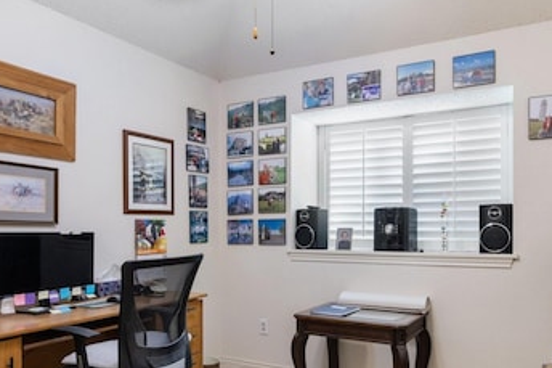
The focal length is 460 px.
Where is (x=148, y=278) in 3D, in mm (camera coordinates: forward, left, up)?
(2161, 589, -450)

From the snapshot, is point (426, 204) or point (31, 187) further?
point (426, 204)

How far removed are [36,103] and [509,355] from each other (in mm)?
3401

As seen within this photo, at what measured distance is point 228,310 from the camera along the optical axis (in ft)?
13.5

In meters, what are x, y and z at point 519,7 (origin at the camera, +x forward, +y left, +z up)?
(2.93, -1.56, 1.12)

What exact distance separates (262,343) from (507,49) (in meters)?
2.96

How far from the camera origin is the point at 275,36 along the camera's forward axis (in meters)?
3.73

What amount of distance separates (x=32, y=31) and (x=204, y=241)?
1.99 metres

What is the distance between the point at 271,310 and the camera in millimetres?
3892

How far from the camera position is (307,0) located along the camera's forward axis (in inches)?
136

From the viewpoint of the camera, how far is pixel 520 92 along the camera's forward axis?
2999mm

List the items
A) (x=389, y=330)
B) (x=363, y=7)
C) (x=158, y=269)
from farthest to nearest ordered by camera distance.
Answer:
1. (x=363, y=7)
2. (x=389, y=330)
3. (x=158, y=269)

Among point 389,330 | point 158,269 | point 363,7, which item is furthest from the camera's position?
point 363,7

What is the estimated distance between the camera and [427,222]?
3.61m

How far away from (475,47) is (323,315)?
2124 millimetres

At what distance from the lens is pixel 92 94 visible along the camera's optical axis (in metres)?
3.27

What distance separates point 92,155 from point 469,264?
2.69 meters

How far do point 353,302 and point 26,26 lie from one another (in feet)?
9.15

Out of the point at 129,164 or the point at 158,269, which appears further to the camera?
the point at 129,164

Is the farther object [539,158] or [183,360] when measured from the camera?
[539,158]

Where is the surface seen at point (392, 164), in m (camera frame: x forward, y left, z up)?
(3.81, -0.99, 0.15)

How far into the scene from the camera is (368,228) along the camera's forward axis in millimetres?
3875

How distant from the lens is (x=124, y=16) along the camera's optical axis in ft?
10.9
